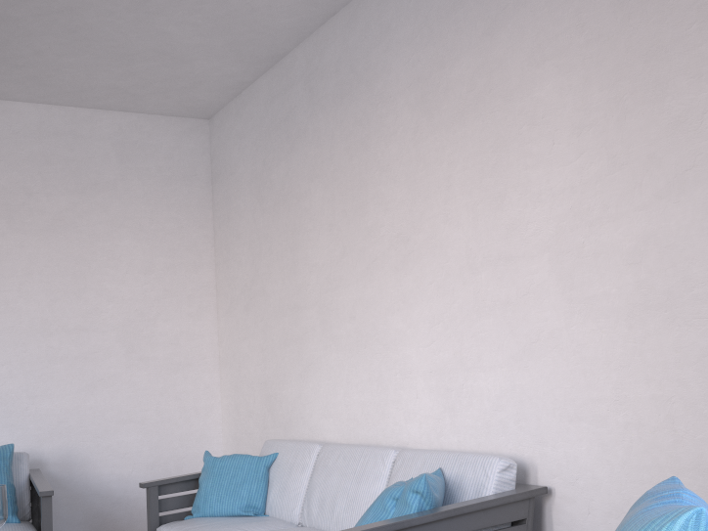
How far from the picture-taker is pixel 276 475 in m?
4.33

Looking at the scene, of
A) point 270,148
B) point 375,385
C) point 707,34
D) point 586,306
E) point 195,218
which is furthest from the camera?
point 195,218

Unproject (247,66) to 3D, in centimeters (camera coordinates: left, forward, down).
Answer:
(62, 504, -116)

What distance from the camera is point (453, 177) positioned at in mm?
3537

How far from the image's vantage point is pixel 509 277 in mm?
3226

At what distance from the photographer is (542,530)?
3060 millimetres

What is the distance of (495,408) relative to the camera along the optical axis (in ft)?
10.8

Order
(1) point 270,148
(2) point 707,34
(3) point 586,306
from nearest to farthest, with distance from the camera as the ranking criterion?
(2) point 707,34 → (3) point 586,306 → (1) point 270,148

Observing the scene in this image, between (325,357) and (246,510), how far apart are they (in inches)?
33.7

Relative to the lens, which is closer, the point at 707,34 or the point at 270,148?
the point at 707,34

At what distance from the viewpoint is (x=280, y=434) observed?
4.94 metres

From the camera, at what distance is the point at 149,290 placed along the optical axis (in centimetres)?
561

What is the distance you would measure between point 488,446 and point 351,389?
1.05 metres

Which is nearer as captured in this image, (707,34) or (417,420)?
(707,34)

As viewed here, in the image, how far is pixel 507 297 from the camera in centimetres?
324

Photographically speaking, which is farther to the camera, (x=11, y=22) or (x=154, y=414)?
(x=154, y=414)

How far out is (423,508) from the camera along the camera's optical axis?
9.25ft

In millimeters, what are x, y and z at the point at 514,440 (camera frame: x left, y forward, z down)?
(-589, 3192, 641)

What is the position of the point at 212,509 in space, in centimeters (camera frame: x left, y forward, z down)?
(71, 430, 122)

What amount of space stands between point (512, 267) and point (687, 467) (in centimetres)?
97

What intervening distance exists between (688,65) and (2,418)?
4214mm

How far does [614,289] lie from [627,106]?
22.8 inches

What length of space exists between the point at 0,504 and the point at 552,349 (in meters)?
2.01
